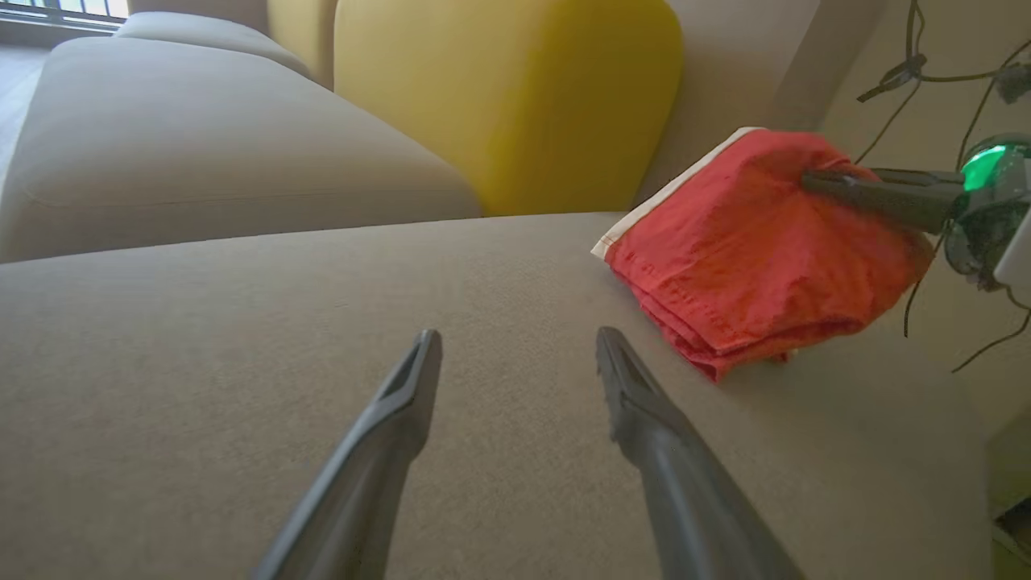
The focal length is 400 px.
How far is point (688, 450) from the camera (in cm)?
6.6
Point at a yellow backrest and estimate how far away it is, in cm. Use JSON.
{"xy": [527, 83], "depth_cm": 59.3}
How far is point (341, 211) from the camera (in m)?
0.512
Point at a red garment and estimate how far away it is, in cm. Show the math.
Position in the image: (763, 268)
Endpoints: (666, 337), (872, 174)
Size in the image = sqrt((872 - 666)^2 + (337 - 174)^2) = 263 px
Real size ≈ 17.3 cm
Depth = focal length * real size / size in the image = 400 * 17.3 / 263 = 26.3 cm
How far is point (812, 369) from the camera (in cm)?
32.3
